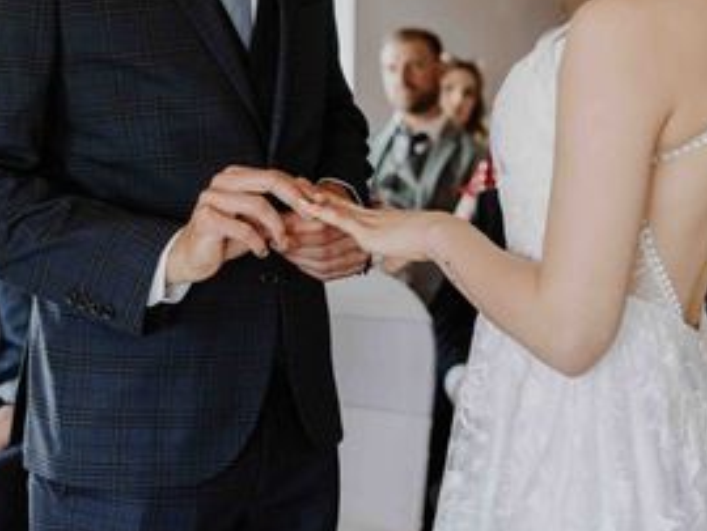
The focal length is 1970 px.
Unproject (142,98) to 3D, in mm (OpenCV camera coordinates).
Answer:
(-241, -192, 2254)

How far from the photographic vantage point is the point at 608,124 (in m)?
1.97

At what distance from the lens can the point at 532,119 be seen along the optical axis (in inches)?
89.1

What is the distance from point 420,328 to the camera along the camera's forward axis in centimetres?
382

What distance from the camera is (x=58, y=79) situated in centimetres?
225

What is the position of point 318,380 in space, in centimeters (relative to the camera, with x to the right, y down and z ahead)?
(-4, 14, 244)

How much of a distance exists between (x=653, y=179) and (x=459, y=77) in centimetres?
609

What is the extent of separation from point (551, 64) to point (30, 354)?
727mm

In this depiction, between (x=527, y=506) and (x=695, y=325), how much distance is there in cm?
28

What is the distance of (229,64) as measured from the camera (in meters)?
2.29

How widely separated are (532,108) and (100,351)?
57 cm

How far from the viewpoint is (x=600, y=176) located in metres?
1.97

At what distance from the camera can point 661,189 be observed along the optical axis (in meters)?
2.08

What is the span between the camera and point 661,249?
2.15 m

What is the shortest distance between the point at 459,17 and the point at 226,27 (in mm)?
9377

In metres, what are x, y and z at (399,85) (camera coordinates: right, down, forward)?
(0.18, -0.71, 7.77)

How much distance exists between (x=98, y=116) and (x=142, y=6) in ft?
0.45

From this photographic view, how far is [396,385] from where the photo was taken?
3847 millimetres
